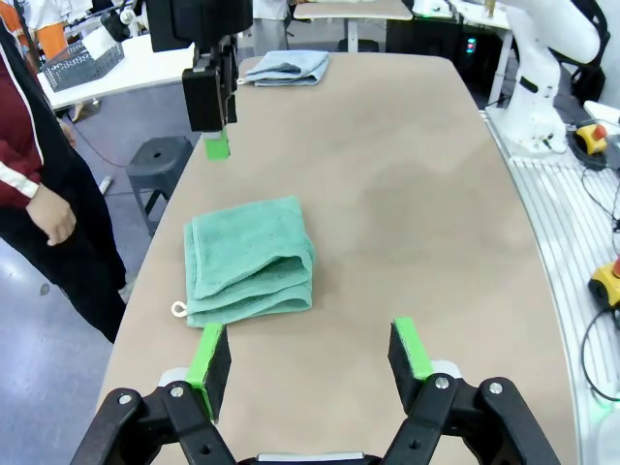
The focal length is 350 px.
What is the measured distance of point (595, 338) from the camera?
481 millimetres

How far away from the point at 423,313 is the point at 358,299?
0.275 feet

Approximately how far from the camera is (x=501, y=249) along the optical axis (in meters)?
0.463

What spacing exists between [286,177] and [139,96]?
290.7cm

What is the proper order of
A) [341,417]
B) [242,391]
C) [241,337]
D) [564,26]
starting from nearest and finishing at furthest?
[341,417] < [242,391] < [241,337] < [564,26]

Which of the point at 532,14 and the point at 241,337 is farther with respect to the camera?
the point at 532,14

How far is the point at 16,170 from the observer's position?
500mm

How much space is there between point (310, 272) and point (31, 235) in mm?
675

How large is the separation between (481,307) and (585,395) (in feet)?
1.008

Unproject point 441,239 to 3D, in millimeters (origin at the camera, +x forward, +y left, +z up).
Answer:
(482, -191, -1)

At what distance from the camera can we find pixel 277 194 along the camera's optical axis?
1.845ft

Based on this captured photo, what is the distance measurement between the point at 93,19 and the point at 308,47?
7.878ft

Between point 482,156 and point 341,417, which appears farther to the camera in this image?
point 482,156

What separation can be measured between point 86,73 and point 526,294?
1.436 meters

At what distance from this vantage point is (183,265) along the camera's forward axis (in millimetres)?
488

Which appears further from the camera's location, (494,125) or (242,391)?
(494,125)

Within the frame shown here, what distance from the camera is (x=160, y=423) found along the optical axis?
3.48 inches

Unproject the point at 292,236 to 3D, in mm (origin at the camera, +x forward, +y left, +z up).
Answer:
(465, 21, 3)

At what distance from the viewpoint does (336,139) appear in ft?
2.104

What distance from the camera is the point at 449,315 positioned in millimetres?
410

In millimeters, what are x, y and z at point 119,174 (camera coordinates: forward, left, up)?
(2069, 1243, 424)

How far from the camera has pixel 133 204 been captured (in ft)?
6.176

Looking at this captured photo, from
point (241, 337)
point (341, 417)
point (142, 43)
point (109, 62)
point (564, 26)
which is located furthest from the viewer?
point (142, 43)
